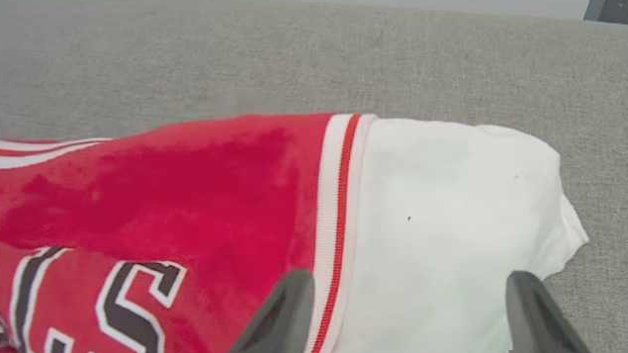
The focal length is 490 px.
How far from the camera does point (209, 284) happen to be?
17.9cm

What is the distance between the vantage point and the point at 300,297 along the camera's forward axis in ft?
0.32

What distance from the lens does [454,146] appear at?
18.3cm

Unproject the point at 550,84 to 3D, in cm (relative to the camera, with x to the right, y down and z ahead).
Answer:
(14.1, -5.6, 27.8)

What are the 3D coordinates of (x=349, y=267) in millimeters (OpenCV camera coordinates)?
(13, 34, 180)

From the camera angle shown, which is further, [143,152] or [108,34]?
[108,34]

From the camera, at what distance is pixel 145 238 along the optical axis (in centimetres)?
20.1

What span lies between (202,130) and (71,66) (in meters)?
0.16

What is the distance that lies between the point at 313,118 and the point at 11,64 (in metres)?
0.23

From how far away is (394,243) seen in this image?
177 mm

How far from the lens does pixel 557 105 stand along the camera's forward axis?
0.27m

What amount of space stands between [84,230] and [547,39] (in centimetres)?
28.7

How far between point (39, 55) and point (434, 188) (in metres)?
0.27

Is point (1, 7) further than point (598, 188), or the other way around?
point (1, 7)

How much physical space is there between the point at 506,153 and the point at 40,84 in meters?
0.27

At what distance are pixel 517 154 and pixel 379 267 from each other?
6.9 centimetres

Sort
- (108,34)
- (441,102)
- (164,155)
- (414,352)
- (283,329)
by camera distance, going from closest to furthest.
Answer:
1. (283,329)
2. (414,352)
3. (164,155)
4. (441,102)
5. (108,34)

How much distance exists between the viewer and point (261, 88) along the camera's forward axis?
29.3 cm

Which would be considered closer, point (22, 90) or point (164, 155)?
point (164, 155)

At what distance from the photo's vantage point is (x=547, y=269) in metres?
0.19

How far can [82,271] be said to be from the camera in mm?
174

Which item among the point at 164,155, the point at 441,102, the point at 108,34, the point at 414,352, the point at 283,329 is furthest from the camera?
the point at 108,34

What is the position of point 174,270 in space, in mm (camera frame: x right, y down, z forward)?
(-47, 32, 177)
